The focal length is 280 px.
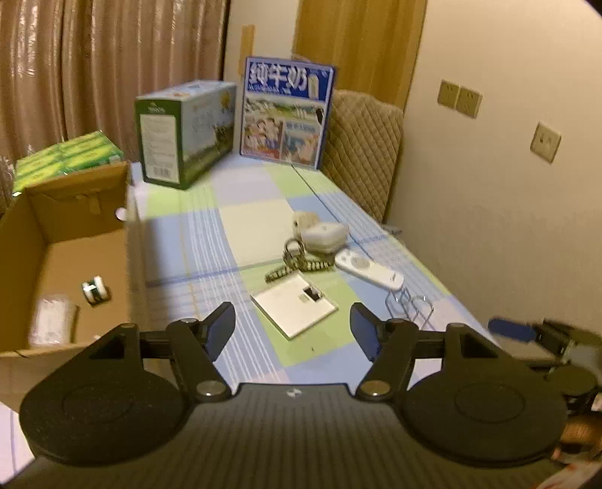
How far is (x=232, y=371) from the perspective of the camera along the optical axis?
28.7 centimetres

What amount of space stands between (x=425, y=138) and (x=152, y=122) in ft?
2.921

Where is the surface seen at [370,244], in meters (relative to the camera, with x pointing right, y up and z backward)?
(0.142, -0.010, -0.511)

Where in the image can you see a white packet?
(53,320)

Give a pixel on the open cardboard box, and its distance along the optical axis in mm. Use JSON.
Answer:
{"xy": [57, 263], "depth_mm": 349}

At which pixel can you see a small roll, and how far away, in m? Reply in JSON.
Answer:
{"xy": [94, 290], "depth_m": 0.305}

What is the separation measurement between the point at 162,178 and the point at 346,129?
1.849 ft

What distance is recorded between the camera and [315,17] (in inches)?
23.91

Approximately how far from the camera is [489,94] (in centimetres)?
63.0

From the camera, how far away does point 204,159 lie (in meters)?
0.626

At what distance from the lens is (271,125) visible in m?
0.686

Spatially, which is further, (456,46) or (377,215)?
(377,215)

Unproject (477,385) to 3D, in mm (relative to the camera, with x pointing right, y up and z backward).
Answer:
(46, -37, -52)

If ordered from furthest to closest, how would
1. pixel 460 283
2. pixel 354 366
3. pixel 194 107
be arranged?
pixel 460 283, pixel 194 107, pixel 354 366

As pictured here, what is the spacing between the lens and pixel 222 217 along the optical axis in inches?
20.46

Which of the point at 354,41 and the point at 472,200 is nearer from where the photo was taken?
the point at 354,41

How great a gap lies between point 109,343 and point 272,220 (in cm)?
46.3

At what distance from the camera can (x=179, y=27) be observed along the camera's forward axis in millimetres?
1012

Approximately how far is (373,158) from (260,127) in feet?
1.418

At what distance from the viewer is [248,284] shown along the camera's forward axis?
39.9 cm

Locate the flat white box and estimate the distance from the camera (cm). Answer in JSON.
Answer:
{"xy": [294, 309], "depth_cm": 37.3}
